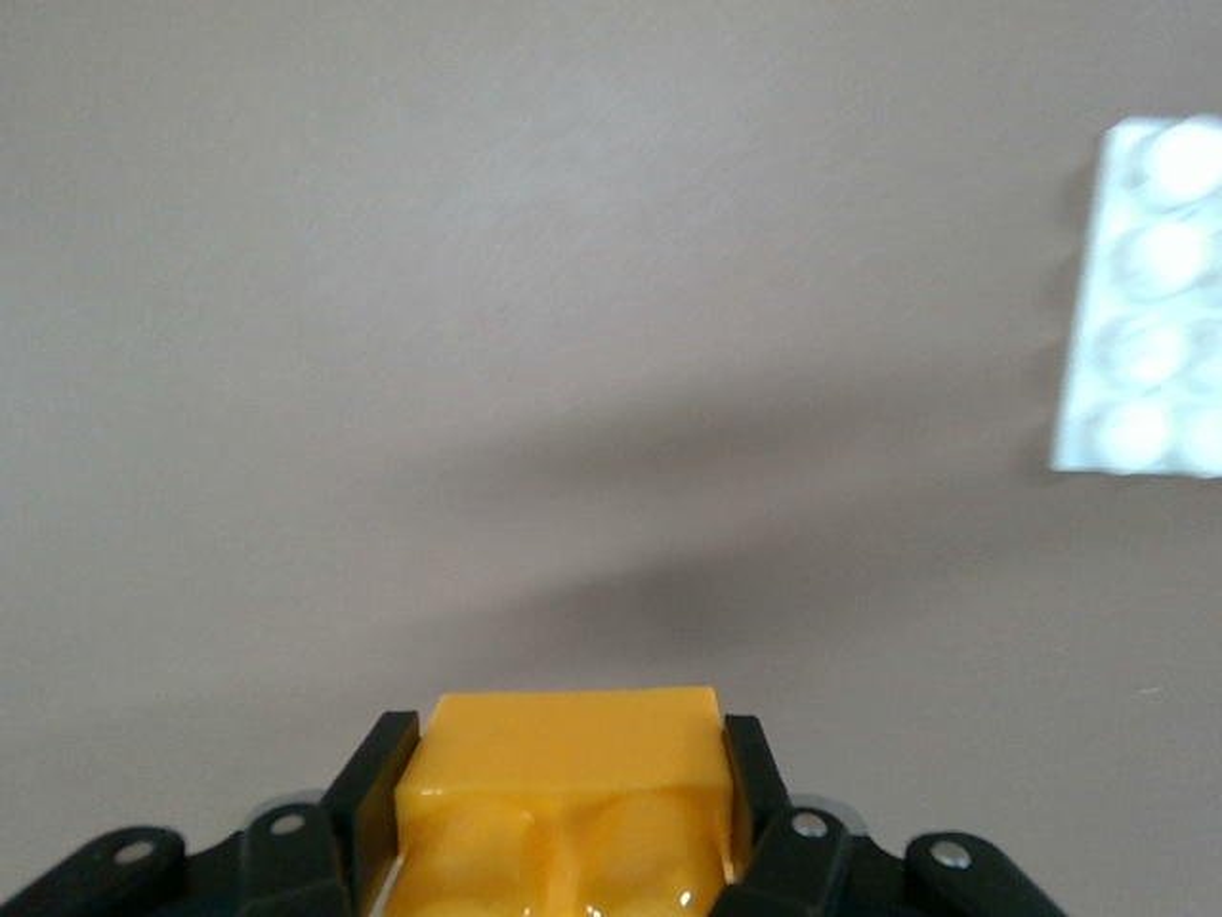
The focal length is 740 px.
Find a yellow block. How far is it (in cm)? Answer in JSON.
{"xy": [545, 803], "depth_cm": 13.0}
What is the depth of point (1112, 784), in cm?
32.4
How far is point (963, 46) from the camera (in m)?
0.26
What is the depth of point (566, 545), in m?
0.30
